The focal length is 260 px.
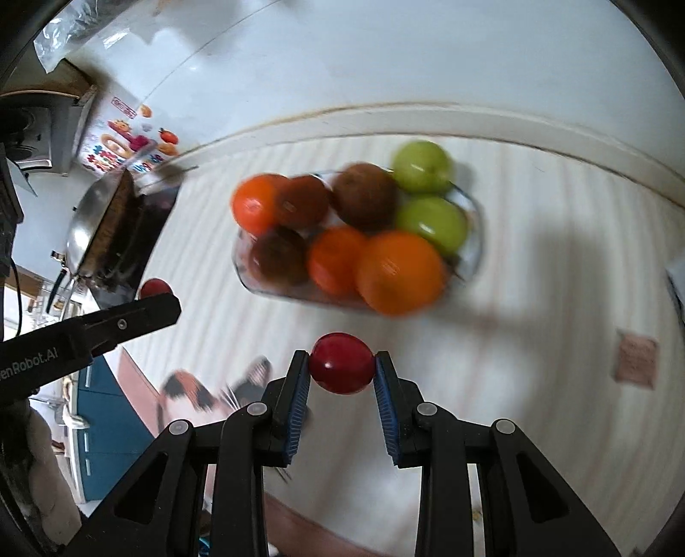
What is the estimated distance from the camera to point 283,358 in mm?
262

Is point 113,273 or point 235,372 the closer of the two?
point 235,372

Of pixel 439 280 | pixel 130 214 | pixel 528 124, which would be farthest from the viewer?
pixel 130 214

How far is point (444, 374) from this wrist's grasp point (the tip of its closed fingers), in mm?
114

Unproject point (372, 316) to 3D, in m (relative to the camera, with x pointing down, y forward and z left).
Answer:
(0.023, 0.240, -0.029)

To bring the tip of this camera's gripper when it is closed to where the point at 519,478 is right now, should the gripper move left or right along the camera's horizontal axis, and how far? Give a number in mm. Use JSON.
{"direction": "right", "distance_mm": 42}

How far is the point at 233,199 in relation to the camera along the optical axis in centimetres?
25.9

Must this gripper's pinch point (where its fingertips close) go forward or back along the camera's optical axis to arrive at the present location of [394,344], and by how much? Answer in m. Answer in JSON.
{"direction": "forward", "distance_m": 0.096}

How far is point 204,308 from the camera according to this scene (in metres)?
0.337

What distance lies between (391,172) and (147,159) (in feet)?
2.413

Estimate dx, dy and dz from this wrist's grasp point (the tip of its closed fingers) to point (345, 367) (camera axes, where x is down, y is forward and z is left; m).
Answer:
(-0.004, -0.018, -0.001)

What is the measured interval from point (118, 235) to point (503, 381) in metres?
0.689

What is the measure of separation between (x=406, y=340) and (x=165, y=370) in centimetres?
36.1

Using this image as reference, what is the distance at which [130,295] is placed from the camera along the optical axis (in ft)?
1.522

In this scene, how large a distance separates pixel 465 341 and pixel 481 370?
2.9 centimetres

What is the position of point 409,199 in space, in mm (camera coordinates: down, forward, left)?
(-84, 228, -63)

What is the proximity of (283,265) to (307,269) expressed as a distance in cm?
2.2

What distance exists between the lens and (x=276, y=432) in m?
0.068

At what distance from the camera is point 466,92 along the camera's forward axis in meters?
0.207

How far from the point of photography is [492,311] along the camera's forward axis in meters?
0.199

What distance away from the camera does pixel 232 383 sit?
0.913 feet

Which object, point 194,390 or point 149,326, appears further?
point 194,390

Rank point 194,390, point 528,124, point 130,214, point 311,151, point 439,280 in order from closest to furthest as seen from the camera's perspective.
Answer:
point 439,280, point 528,124, point 194,390, point 311,151, point 130,214

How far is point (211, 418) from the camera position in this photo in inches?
10.84

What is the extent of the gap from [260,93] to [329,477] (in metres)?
0.483

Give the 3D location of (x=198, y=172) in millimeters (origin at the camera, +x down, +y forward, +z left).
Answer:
(-271, 495, 323)

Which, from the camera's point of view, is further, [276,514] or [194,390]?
[194,390]
